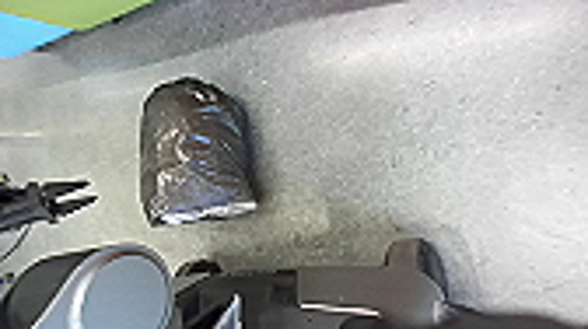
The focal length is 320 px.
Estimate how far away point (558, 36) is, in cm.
48.3
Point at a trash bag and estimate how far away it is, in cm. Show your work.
Pixel: (197, 183)
Opposite edges: (189, 78), (199, 218)
Size in the image = √((199 − 189)² + (218 − 78)²) = 140 px
Actual size ≈ 30.6 cm
Depth = focal length × actual size / size in the image = 320 × 30.6 / 140 = 69.9 cm
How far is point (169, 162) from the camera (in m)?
0.64
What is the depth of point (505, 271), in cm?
53.9
